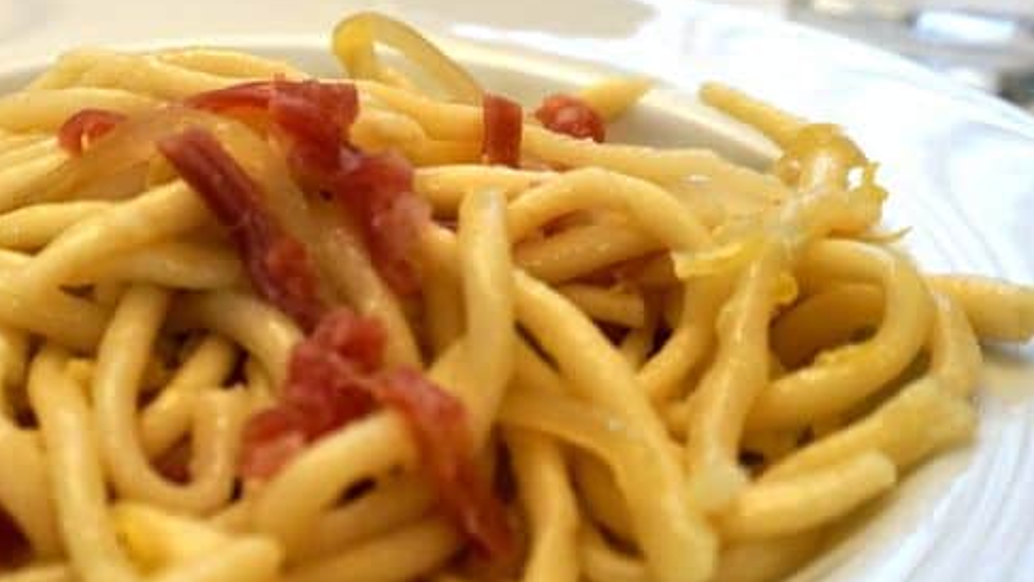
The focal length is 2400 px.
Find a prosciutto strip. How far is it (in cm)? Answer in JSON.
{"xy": [365, 389], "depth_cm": 25.8}
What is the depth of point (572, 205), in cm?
29.0
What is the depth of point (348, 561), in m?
0.256
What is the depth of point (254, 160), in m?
0.283
